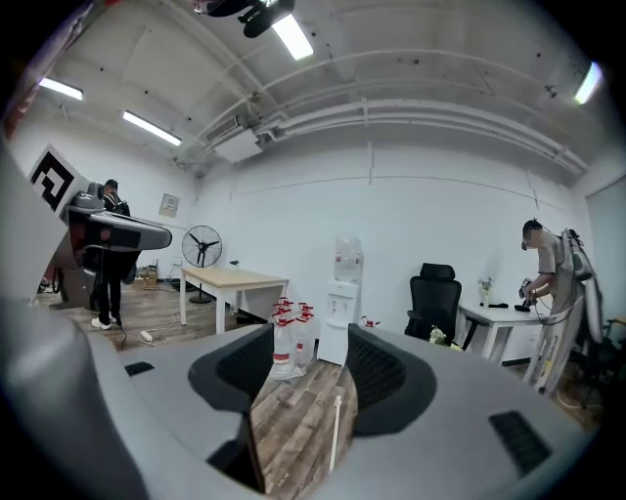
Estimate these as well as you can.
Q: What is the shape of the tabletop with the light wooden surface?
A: The wooden tabletop is rectangular.
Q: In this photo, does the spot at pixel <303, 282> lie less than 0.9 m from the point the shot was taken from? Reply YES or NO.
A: NO
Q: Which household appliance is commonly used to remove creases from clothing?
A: An iron
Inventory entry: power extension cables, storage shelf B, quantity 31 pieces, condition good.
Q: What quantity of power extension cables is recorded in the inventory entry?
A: 31 pieces
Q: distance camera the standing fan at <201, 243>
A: 2.27 m
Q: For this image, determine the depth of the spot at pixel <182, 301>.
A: 1.38 m
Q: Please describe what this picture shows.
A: The picture shows a fisheye view past a gripper's dark jaws into a white-walled room with a wooden floor, containing two people, tables, a black office chair, a large fan, a water dispenser and several clear bottles with red tops.
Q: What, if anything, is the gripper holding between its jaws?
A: Nothing
